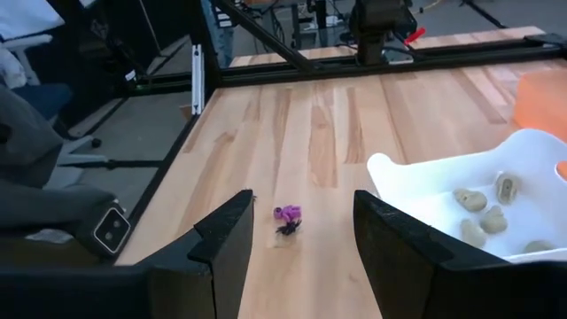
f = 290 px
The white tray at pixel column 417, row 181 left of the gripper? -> Nope.
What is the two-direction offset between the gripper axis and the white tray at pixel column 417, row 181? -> 15 cm right; 9 cm down.
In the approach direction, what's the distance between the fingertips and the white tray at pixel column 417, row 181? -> 21 cm.
